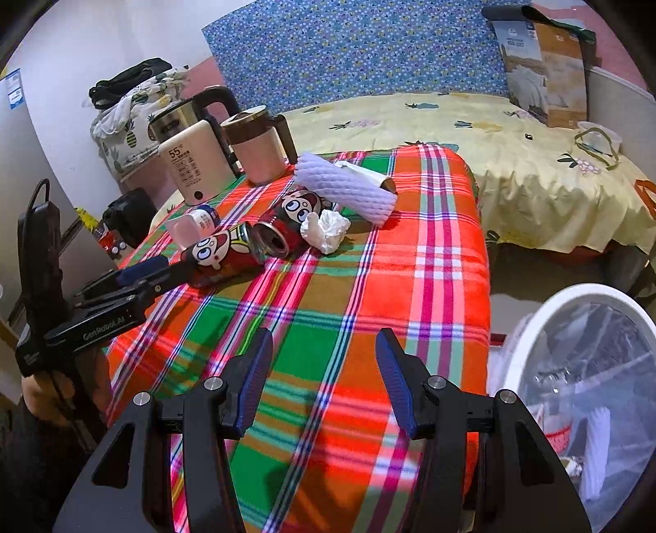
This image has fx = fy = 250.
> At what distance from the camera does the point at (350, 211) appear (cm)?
Its depth is about 29.1 cm.
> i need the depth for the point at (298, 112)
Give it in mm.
It's about 1159 mm away.
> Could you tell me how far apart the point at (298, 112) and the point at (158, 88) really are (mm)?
It's about 749 mm.
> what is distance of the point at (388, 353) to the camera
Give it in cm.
The point at (388, 353) sits about 9.9 cm away.
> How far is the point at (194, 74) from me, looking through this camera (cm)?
The camera is 102.7 cm from the point at (194, 74).
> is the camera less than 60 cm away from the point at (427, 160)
yes
